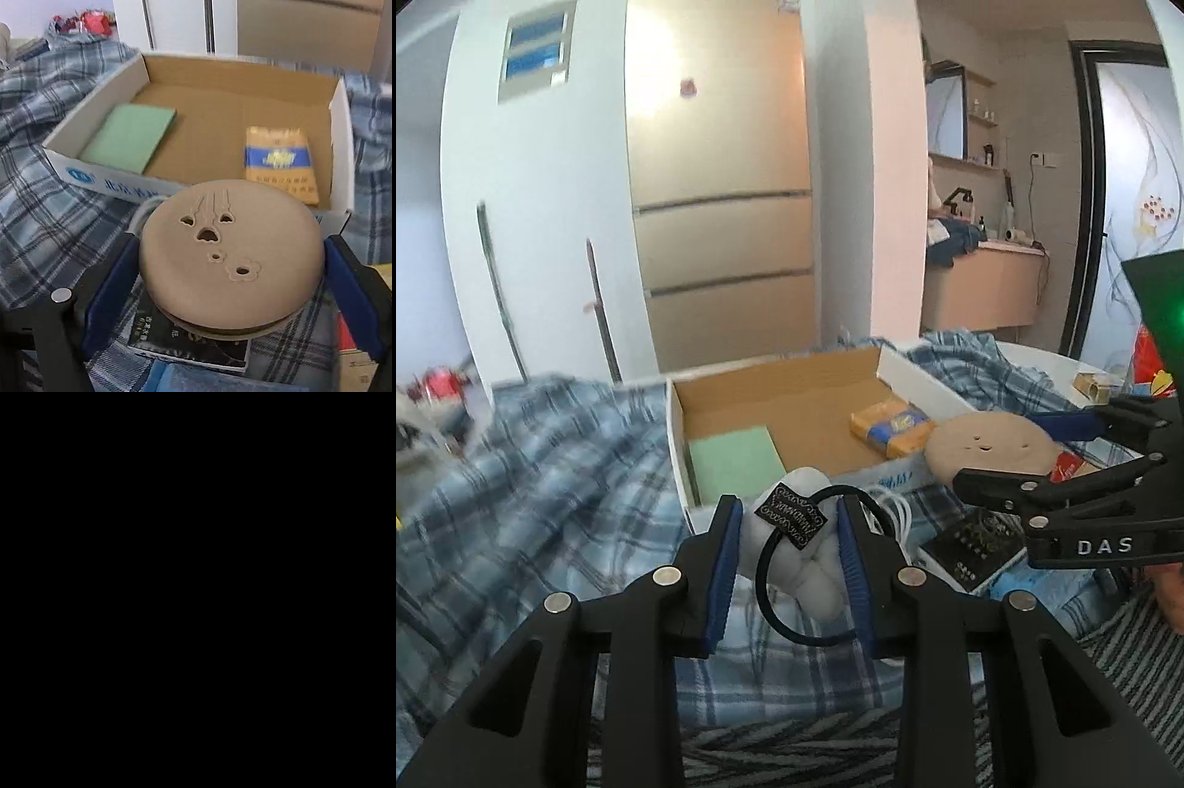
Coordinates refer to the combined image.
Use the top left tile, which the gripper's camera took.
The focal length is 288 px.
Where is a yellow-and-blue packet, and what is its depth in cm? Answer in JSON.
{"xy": [281, 163], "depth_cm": 21.9}
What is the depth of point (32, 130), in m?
0.28
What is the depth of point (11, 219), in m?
0.19
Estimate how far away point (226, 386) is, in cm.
10.7
